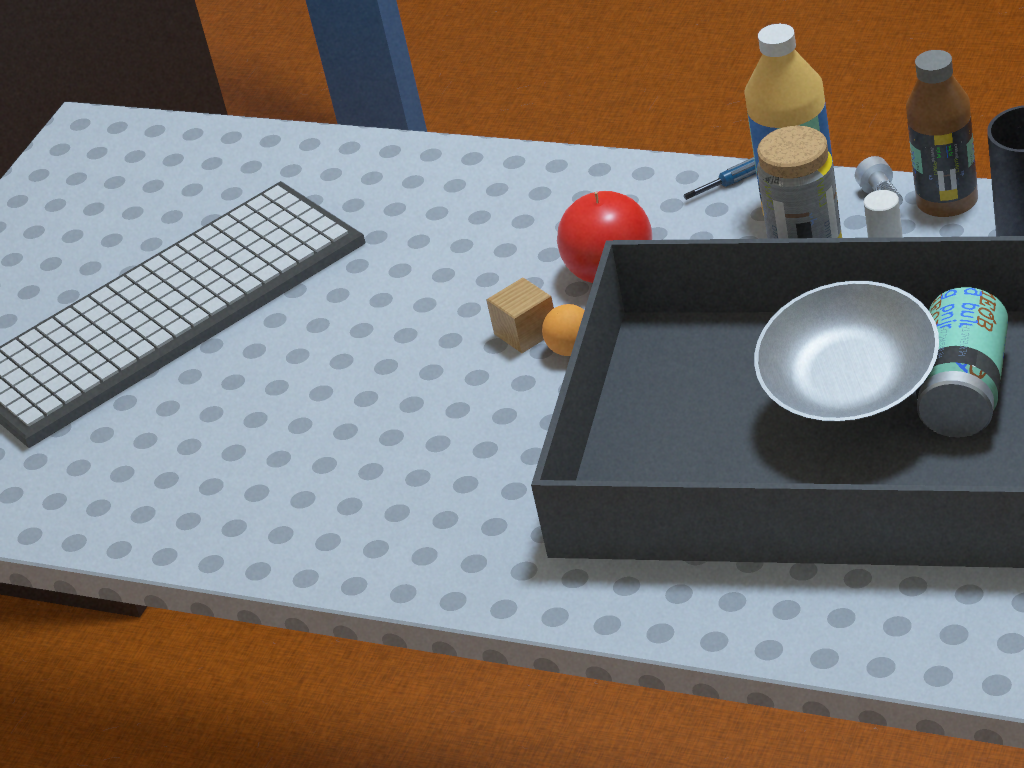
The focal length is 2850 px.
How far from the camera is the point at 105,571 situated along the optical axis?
225.7 cm

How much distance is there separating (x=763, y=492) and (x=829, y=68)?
6.413ft

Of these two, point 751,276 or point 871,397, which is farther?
point 751,276

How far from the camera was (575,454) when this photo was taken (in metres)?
2.23

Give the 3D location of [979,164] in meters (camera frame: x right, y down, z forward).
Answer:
(0.610, -0.286, 3.721)

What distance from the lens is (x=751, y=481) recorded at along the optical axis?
2.20 meters

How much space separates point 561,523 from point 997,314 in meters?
0.38

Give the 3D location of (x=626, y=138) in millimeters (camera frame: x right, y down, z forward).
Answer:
(157, -336, 3909)

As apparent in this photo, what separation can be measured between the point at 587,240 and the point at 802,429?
0.883 feet

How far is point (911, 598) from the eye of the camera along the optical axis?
207.6cm

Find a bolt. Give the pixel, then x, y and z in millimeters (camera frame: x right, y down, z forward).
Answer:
[875,176], at (311, -178, 2443)

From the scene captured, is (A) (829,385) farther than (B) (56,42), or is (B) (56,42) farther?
(B) (56,42)

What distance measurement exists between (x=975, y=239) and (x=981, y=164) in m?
1.49

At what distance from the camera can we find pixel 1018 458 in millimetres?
2166

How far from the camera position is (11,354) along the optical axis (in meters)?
2.47

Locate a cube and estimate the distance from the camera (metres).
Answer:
(519, 314), 2.354 metres

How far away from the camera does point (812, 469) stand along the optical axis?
219.8cm

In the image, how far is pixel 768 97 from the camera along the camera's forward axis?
2367 mm

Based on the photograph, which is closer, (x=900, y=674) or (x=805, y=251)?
(x=900, y=674)
